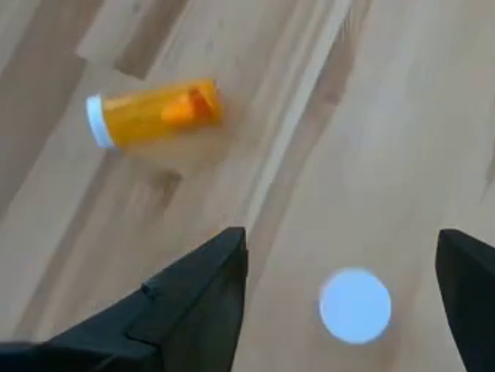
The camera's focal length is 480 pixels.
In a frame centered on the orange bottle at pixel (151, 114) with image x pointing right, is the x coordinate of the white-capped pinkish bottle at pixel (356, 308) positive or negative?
Positive
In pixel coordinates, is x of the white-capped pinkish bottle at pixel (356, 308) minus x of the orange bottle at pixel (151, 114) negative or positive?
Positive
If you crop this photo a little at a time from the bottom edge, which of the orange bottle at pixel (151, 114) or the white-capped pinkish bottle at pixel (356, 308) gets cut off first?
The white-capped pinkish bottle
